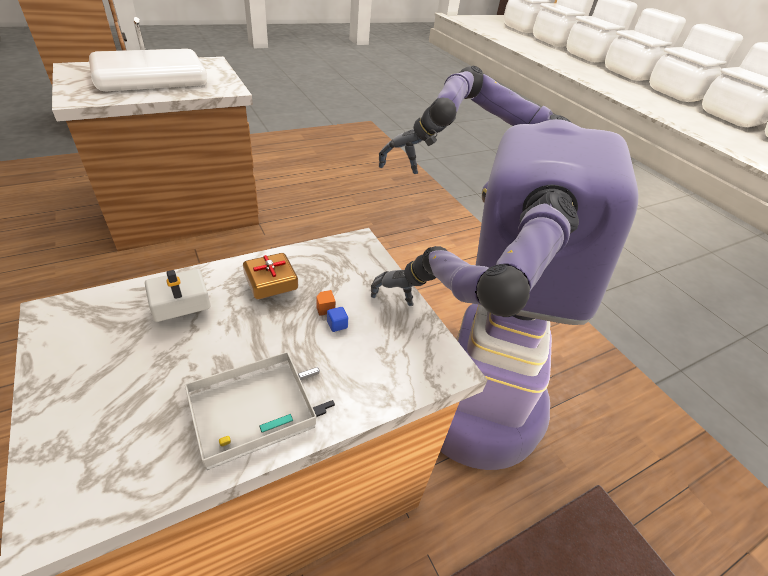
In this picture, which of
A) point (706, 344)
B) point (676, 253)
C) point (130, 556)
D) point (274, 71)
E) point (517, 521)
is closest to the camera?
point (130, 556)

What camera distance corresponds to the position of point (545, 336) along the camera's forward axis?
1547 mm

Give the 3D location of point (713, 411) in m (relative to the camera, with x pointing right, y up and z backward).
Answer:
(1.583, -0.594, -2.112)

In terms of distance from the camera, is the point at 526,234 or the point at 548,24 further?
the point at 548,24

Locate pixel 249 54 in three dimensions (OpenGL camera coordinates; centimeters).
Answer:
(-160.5, 278.7, -524.6)

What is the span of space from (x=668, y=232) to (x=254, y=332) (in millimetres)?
3303

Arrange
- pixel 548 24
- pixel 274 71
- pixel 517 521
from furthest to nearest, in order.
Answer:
pixel 548 24, pixel 274 71, pixel 517 521

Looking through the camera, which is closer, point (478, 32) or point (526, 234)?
point (526, 234)

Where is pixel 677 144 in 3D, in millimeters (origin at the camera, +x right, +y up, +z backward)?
(2568, 1256, -3846)

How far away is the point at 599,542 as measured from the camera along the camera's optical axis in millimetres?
1581

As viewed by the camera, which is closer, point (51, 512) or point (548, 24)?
point (51, 512)

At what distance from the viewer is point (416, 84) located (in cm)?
507.1

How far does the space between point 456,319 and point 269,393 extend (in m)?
1.534

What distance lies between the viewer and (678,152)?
151.79 inches

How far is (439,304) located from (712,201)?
2849 millimetres

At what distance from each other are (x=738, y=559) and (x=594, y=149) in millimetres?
1625

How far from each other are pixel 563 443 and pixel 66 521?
175.6cm

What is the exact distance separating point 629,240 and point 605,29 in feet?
10.526

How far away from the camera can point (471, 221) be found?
307.0cm

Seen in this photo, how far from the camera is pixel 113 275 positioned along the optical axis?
2.341 m

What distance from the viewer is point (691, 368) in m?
2.300

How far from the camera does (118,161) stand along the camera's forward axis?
2180 mm

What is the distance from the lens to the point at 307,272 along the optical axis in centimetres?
127.6
